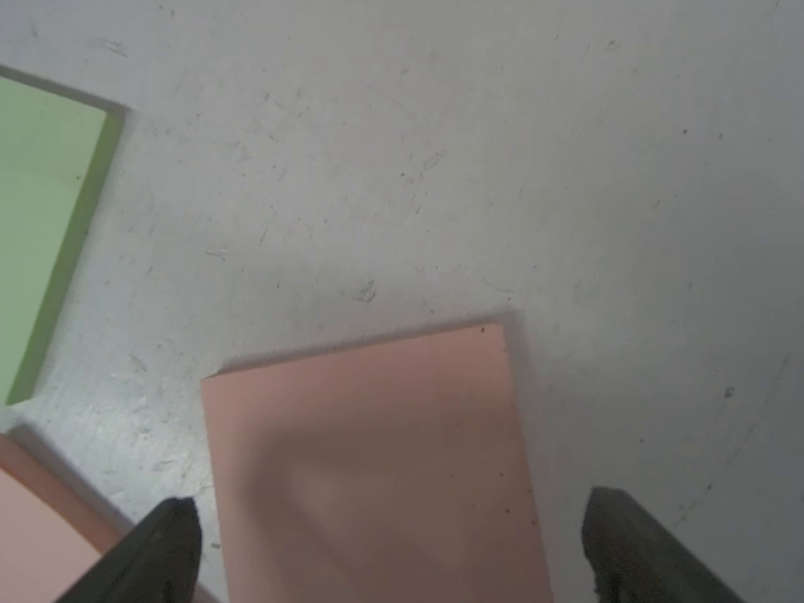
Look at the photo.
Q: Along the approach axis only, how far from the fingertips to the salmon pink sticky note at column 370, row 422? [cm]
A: 2.3
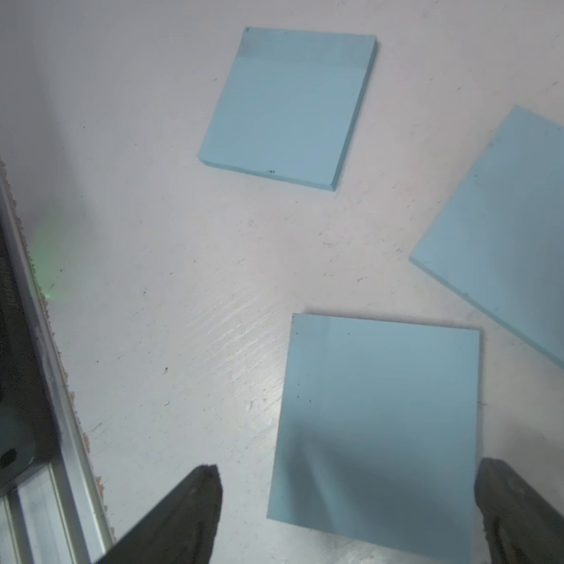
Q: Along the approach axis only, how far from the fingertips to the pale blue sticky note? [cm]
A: 2.8
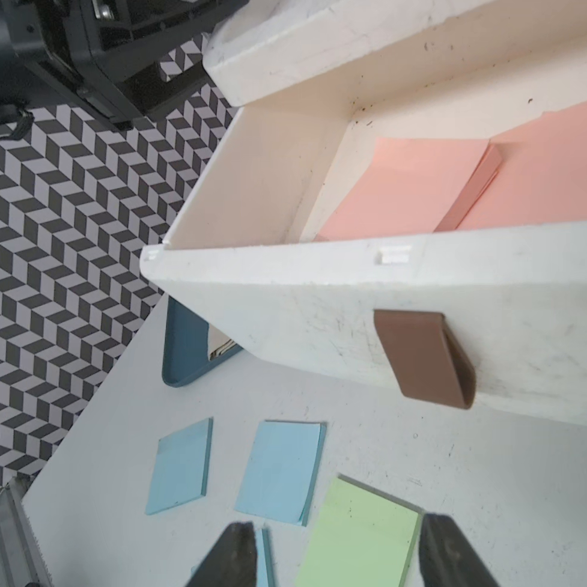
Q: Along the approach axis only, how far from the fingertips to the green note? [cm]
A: 11.5
